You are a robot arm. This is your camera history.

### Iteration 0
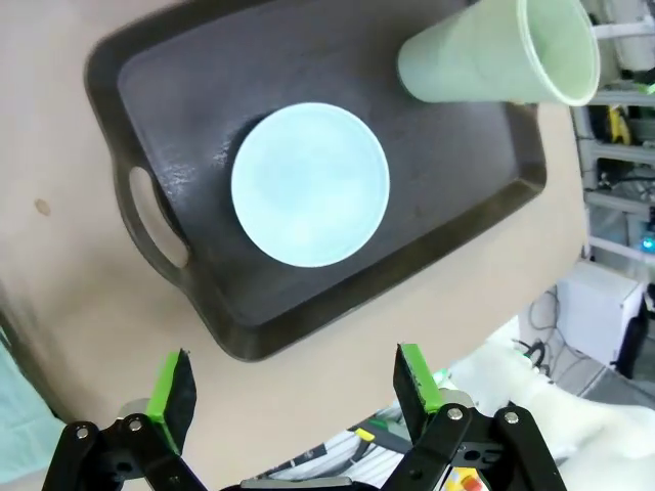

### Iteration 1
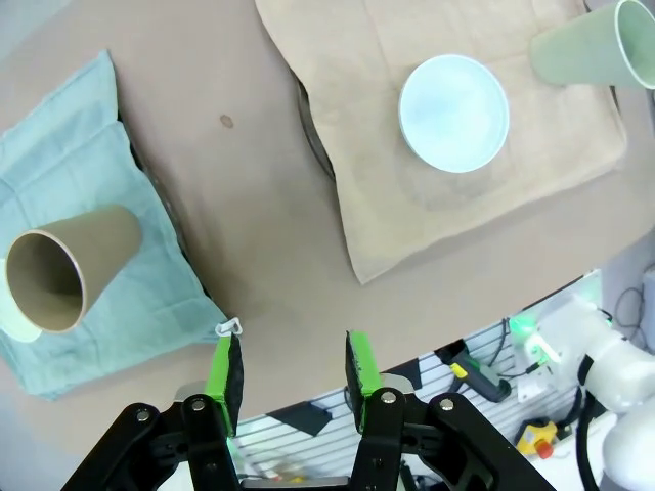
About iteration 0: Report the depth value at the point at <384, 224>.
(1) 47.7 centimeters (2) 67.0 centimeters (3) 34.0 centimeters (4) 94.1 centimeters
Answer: 3
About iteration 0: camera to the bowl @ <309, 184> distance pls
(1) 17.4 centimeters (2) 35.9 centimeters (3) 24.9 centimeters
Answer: 3
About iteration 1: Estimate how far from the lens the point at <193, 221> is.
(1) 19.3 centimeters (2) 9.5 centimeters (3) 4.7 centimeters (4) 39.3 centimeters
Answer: 4
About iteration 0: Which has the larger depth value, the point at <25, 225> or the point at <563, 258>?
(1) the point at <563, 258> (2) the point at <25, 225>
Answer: 1
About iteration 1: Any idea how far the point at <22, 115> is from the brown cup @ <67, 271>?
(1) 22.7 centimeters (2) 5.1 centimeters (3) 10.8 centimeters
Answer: 1
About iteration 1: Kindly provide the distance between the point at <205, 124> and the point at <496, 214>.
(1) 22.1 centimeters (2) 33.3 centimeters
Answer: 2
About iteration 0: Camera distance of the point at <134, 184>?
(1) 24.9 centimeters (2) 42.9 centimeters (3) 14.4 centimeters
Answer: 1
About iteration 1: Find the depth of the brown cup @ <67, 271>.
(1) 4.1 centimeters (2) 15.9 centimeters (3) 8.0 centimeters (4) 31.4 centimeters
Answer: 4
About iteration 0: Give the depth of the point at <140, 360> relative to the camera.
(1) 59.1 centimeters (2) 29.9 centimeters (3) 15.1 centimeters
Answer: 2
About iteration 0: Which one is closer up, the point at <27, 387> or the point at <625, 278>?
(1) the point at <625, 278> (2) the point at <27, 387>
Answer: 2
